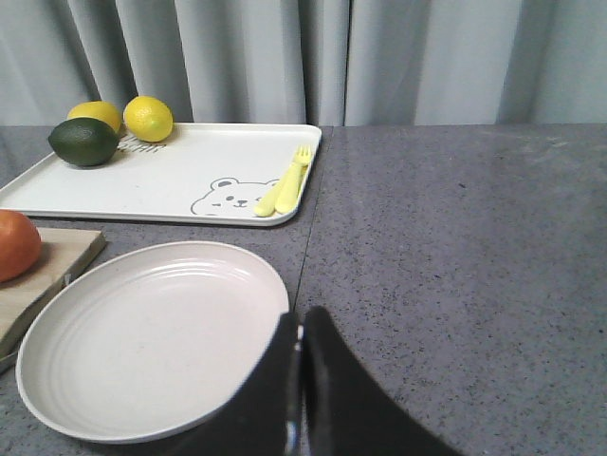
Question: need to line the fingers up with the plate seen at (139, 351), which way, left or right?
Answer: Left, judging by the image.

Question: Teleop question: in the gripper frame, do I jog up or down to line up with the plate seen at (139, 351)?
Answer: It's down in the gripper's frame.

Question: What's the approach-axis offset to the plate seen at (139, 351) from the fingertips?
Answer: Something like 20.7 centimeters.

